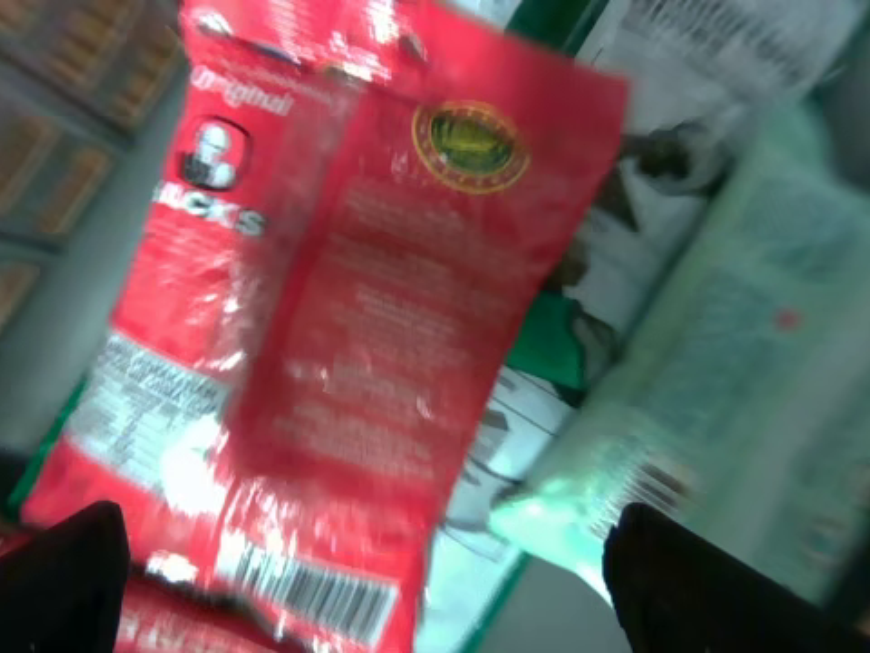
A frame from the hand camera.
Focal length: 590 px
How much distance separates the camera from the pale green pack (inches)? -> Relative to the camera, the pale green pack sits at a depth of 5.6 inches.
up or down in the picture so the gripper points at the pale green pack -> In the camera picture, the jaws need to travel toward the pale green pack by going up.
What is the lateral distance, with direction, from the gripper tips to the pale green pack (inches)? -> The left/right displacement of the pale green pack relative to the tool tip is 3.8 inches right.
Which way is the barcode, left or right of the gripper jaws? -> Horizontally, the barcode is offset from the gripper to the left.
What's the depth to the barcode (inches)? -> By my estimate, the barcode is 5.4 inches from the camera.
Guess how far the red packet is from the lens. Report lengths in inches. -> The z-distance from the camera to the red packet is 5.3 inches.
Report the horizontal and vertical correction that brings the gripper in line with the red packet. Report lengths in inches. -> To center the red packet on the tool axis, the gripper moves 0.1 inches left and 0.7 inches up.
